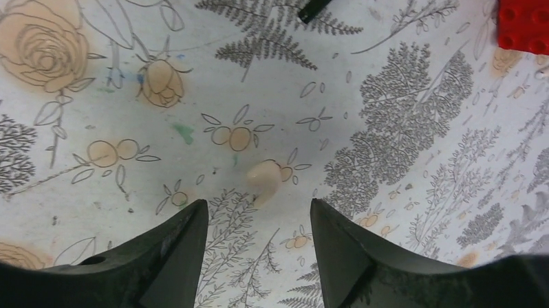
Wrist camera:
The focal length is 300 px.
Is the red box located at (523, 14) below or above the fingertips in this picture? above
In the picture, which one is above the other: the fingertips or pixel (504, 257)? the fingertips
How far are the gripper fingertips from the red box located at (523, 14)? 7 inches
